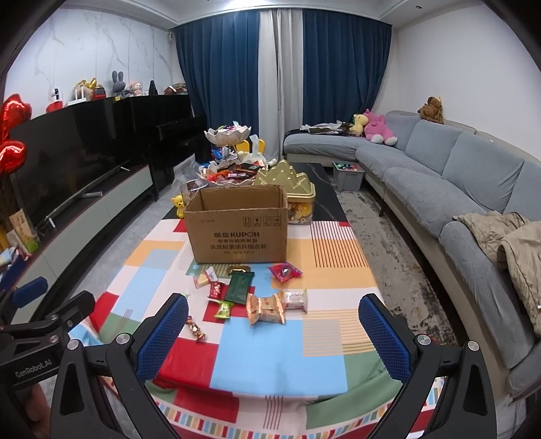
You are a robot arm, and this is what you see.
The cardboard box: how wide? Answer: roughly 22.7 cm
